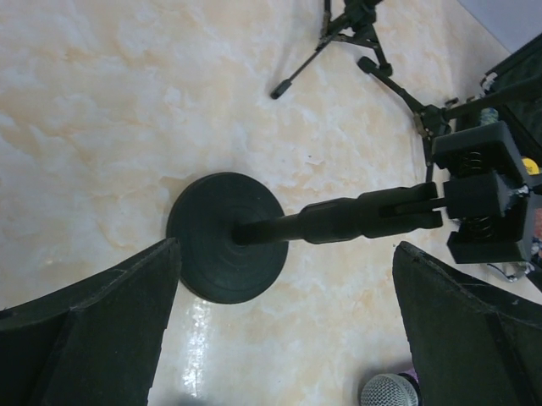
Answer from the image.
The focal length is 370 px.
Camera distance of the spot at column 197, row 273? Use a full sentence. -> In camera coordinates, the spot at column 197, row 273 has a depth of 28 cm.
Camera distance of the spot at column 260, row 51? Use a full sentence. -> In camera coordinates, the spot at column 260, row 51 has a depth of 36 cm.
Camera distance of the spot at column 409, row 306? Use a full sentence. -> In camera coordinates, the spot at column 409, row 306 has a depth of 12 cm.
Camera distance of the spot at column 73, row 123? Use a full sentence. -> In camera coordinates, the spot at column 73, row 123 has a depth of 26 cm.
Camera distance of the spot at column 434, row 373? Use a full sentence. -> In camera coordinates, the spot at column 434, row 373 has a depth of 10 cm.
Camera distance of the spot at column 73, row 151? Use a full sentence. -> In camera coordinates, the spot at column 73, row 151 has a depth of 26 cm.
From the camera, how far is the spot at column 413, row 51? Use a full sentence. -> The distance from the camera to the spot at column 413, row 51 is 52 cm.
I want to know how far the spot at column 73, row 151 is from the spot at column 434, row 373. Use a full sentence. -> Going straight from the spot at column 73, row 151 to the spot at column 434, row 373 covers 25 cm.
